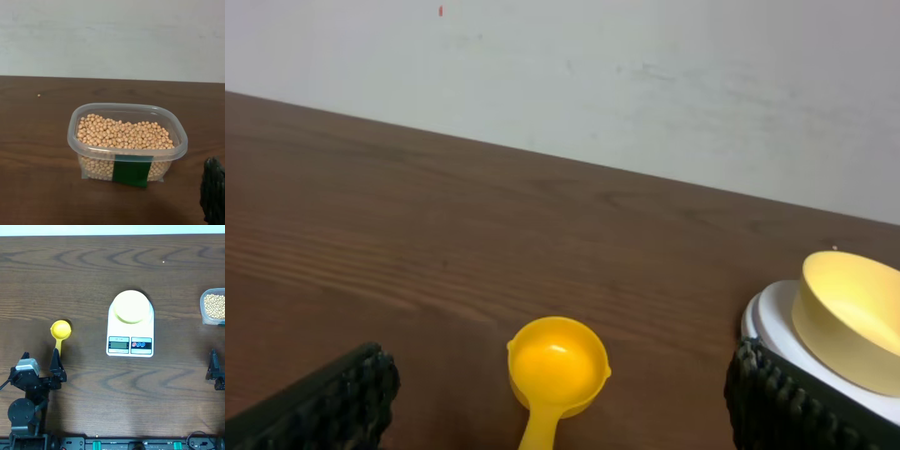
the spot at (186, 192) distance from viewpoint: 29.7 centimeters
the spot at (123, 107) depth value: 34.6 centimeters
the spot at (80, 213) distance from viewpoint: 25.7 centimeters
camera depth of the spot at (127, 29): 55.9 centimeters
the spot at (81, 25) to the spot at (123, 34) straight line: 11.4 centimeters
